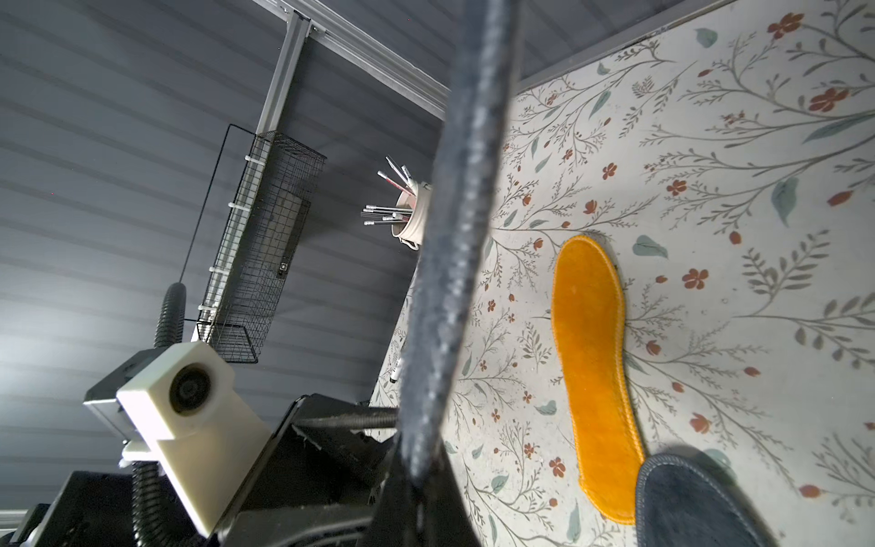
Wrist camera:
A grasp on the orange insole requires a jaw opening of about 0.052 metres.
